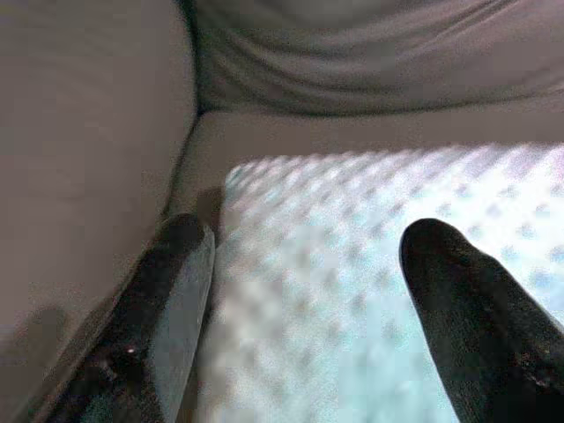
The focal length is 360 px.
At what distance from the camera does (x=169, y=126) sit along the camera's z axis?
1.120 ft

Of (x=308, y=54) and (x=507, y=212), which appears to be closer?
(x=507, y=212)

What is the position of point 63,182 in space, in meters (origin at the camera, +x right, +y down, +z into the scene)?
(-0.141, -0.018, 0.224)

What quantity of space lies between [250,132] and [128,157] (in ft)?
0.443

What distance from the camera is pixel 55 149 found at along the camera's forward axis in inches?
8.90

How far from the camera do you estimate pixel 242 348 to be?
0.168 m

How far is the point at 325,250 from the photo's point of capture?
0.185 metres

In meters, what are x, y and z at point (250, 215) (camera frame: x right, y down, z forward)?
(-0.021, 0.003, 0.216)

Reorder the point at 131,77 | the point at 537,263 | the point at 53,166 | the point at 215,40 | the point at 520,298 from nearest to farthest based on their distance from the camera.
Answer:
1. the point at 520,298
2. the point at 537,263
3. the point at 53,166
4. the point at 131,77
5. the point at 215,40

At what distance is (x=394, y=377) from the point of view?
0.148 metres

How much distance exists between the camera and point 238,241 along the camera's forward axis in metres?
0.208

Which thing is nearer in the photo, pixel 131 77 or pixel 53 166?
pixel 53 166

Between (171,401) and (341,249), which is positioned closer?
(171,401)

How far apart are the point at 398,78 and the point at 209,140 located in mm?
208

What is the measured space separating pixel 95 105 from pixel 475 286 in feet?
0.904

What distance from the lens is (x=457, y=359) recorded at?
74 millimetres

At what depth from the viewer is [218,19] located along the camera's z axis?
1.195 ft

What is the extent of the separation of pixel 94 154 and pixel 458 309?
0.251 m

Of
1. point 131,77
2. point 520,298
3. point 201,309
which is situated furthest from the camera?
point 131,77

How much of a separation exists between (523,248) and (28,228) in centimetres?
26.8

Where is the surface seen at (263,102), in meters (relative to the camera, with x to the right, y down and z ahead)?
(-0.024, -0.121, 0.395)

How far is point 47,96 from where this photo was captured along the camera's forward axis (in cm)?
23.6

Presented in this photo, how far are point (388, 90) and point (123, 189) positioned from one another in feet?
0.919
